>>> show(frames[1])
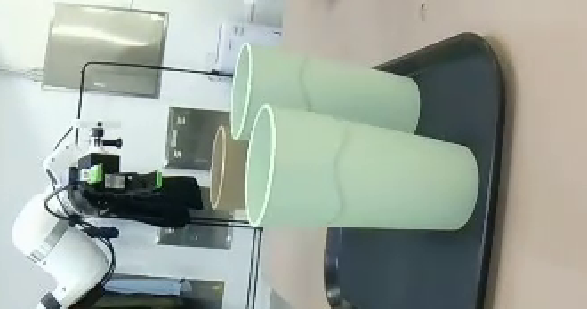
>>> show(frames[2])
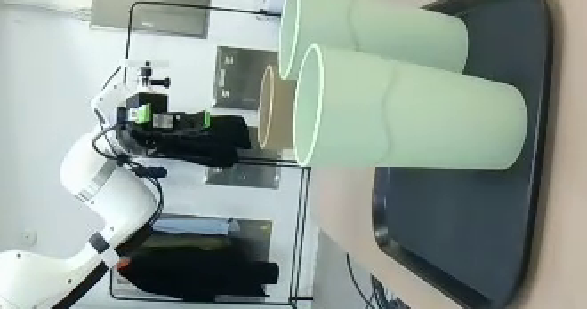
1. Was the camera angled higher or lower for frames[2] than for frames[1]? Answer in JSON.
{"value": "lower"}
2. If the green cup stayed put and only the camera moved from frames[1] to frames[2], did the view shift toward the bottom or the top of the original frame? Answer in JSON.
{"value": "the bottom"}
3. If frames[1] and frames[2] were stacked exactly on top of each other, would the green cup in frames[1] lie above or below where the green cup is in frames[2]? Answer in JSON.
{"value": "below"}
